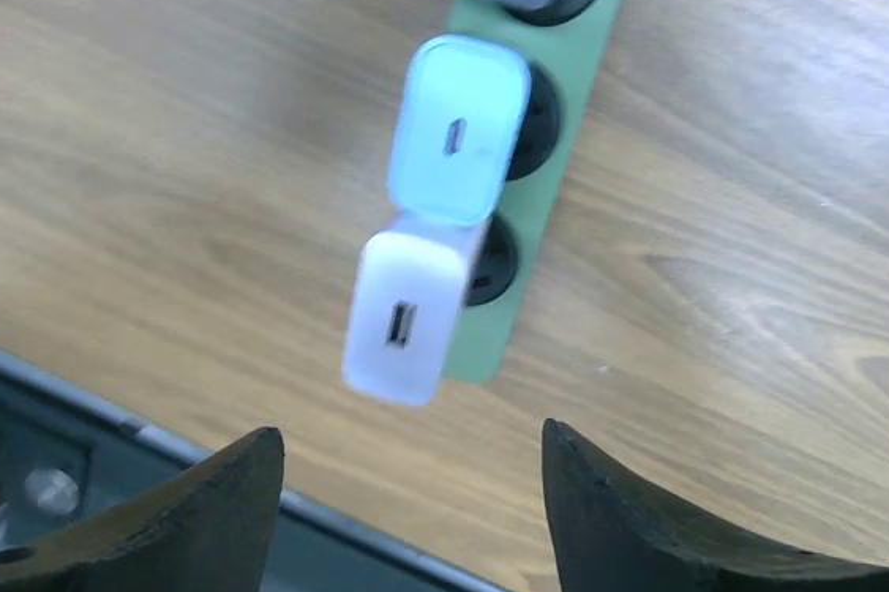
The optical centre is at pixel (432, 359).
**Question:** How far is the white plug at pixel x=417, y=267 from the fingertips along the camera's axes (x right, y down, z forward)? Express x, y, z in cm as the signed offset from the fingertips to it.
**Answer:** (0.2, -4.1, -0.3)

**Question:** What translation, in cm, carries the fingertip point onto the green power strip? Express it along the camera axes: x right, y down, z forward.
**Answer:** (4.4, -10.9, 3.1)

